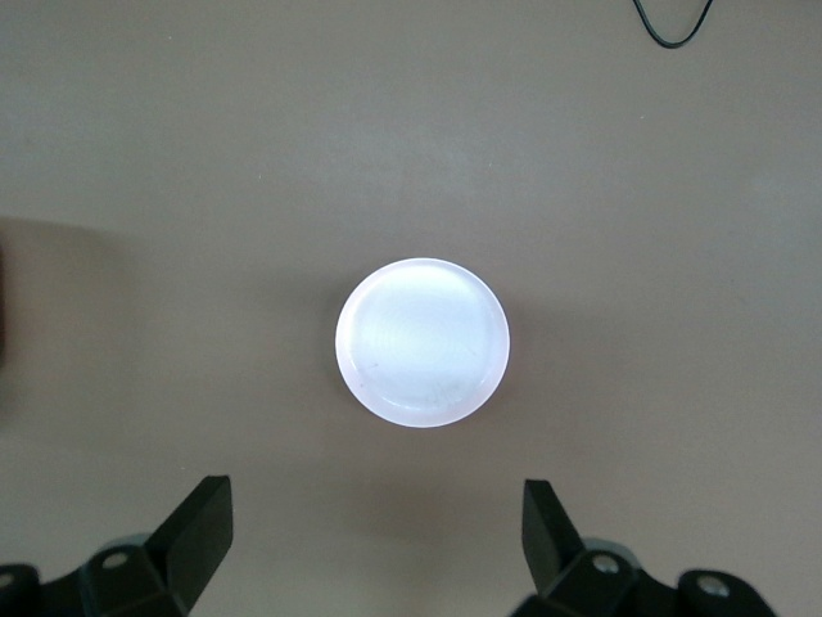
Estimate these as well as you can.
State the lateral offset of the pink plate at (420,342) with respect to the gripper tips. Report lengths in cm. Looks like 2.1 cm right.
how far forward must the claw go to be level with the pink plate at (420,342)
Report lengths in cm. Estimated 38.0 cm.
